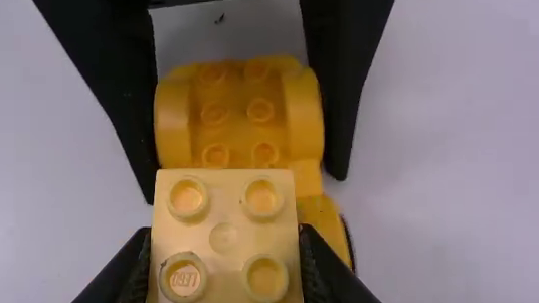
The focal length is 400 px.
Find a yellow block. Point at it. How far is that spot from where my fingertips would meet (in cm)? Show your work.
Where the fingertips would meet: pixel (227, 249), depth: about 9.5 cm
Yellow block: pixel (224, 265), depth: about 8.1 cm
Forward = object depth - fingertip depth = 8.1 - 9.5 = -1.4 cm
Right of the fingertips: about -0.1 cm
Down from the fingertips: about -0.2 cm
Distance = sqrt(forward^2 + right^2 + down^2) = sqrt((-1.4)^2 + (-0.1)^2 + (-0.2)^2) = 1.4 cm
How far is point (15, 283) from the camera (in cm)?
14.4
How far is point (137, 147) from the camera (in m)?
0.123
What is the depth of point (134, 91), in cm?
11.6
